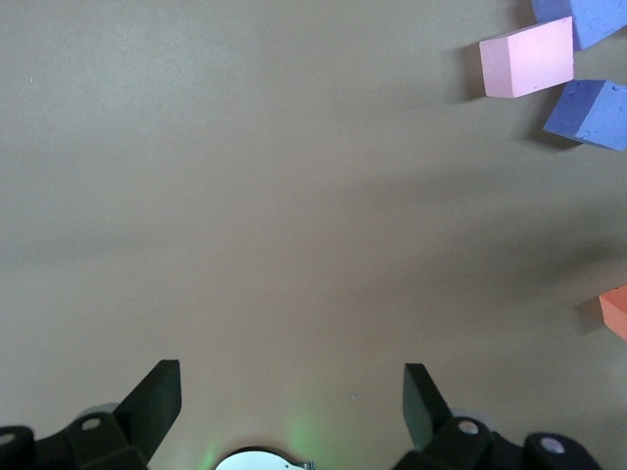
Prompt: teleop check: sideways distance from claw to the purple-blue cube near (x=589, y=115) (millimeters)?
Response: 305 mm to the right

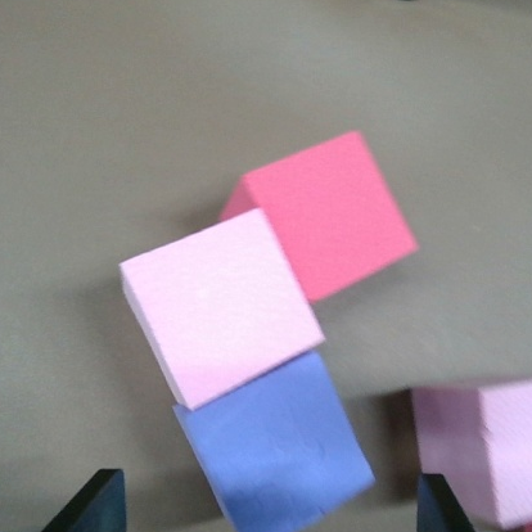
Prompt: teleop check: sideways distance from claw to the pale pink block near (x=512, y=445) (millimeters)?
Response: 103 mm to the right

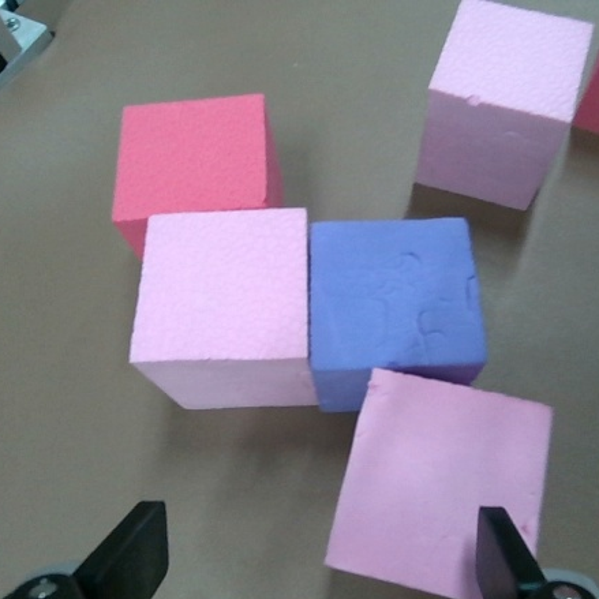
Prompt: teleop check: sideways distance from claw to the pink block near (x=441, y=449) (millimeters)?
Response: 37 mm to the right

